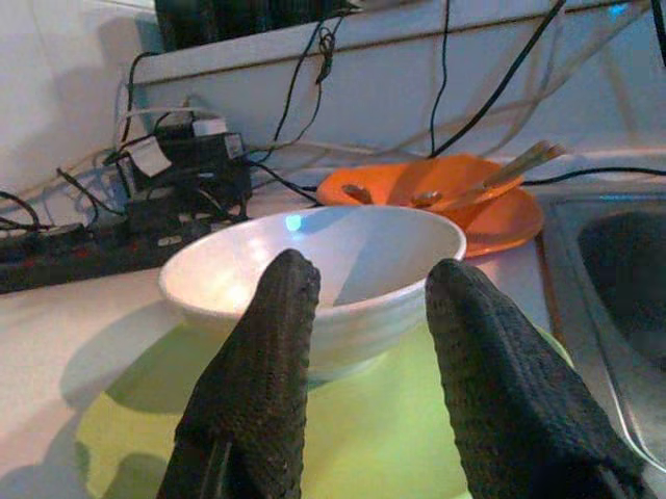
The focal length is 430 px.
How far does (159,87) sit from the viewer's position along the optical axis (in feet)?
2.336

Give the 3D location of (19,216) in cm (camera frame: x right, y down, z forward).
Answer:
(-42.5, -4.6, 55.7)

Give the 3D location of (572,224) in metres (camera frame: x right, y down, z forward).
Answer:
(0.237, -0.027, 0.415)

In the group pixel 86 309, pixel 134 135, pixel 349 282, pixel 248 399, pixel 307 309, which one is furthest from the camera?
pixel 134 135

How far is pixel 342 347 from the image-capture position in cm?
17.1

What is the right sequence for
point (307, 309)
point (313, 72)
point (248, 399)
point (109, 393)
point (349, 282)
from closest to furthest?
point (248, 399) < point (307, 309) < point (109, 393) < point (349, 282) < point (313, 72)

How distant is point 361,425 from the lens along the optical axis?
0.196 metres

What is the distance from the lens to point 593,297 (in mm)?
288

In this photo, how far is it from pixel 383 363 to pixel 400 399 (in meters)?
0.029

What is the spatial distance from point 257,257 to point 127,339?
12.5 centimetres

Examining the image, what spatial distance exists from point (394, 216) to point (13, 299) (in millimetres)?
400

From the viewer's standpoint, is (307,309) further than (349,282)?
No

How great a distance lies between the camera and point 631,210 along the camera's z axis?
1.417 feet

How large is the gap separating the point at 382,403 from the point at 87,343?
9.37 inches

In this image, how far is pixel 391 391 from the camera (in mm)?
214

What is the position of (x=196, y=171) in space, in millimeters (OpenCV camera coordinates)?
(-200, -115, 599)

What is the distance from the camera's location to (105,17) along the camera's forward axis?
0.672m

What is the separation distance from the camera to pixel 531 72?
49.3 centimetres

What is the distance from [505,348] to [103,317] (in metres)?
0.367

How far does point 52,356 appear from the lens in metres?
0.305

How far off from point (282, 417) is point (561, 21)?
1.802 feet

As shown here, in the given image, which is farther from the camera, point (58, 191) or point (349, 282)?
point (58, 191)
